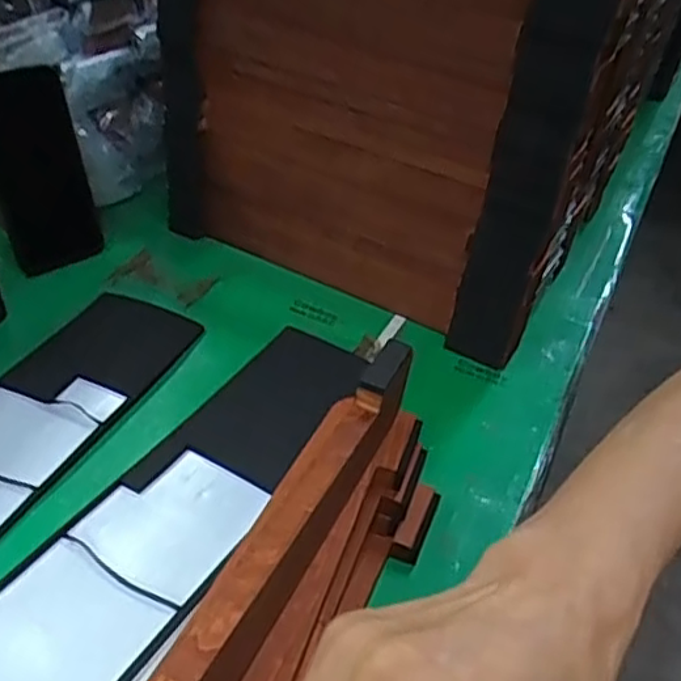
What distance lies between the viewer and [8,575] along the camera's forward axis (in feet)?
1.40

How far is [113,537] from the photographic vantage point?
17.70 inches

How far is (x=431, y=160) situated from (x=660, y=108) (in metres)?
0.66

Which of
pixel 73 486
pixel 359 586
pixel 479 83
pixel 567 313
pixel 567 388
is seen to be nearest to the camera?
pixel 359 586

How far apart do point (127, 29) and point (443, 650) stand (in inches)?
26.50

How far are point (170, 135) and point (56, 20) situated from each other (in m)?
0.13

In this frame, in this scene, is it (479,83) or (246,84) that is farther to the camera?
(246,84)

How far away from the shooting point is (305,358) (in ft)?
1.96

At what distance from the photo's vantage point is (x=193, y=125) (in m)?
0.66

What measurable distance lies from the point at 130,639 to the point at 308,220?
37.9 cm

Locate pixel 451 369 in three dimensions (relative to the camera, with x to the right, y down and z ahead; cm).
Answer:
(8.9, 2.4, 61.5)

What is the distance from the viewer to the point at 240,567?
12.39 inches

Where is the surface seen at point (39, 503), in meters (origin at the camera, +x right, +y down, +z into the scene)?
(-0.187, 0.101, 0.468)

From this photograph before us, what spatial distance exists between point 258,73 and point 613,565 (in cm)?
49.6

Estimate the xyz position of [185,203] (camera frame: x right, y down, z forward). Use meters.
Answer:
(-0.147, -0.130, 0.720)

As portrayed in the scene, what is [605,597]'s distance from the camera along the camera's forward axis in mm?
222

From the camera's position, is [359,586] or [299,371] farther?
[299,371]

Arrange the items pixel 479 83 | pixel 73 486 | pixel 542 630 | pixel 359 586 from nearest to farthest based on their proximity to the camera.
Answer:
pixel 542 630, pixel 359 586, pixel 73 486, pixel 479 83

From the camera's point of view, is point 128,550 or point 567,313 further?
point 567,313

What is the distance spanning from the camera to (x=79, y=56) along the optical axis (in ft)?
2.25

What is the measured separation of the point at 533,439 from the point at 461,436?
0.05 metres

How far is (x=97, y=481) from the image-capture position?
490mm

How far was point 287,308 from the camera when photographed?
2.113 ft
